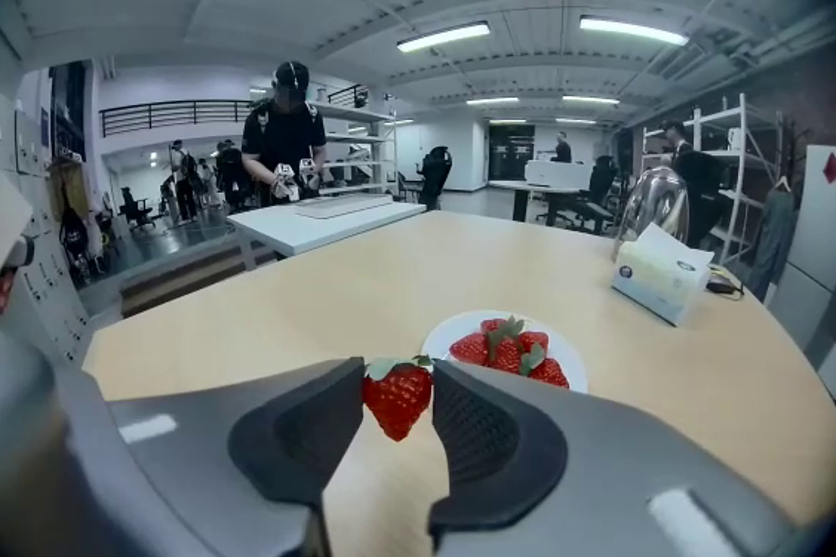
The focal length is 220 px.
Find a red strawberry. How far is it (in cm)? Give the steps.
Pixel: (470, 350)
Edges: (449, 348), (488, 348)
Size in pixels = 488 − 449 = 39 px
Actual size ≈ 3.3 cm
Depth = focal length × actual size / size in pixels = 220 × 3.3 / 39 = 18.6 cm
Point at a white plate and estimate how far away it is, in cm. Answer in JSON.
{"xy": [438, 344], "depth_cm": 20.8}
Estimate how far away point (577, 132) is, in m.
4.027
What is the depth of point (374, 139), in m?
3.562
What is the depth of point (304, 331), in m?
0.247
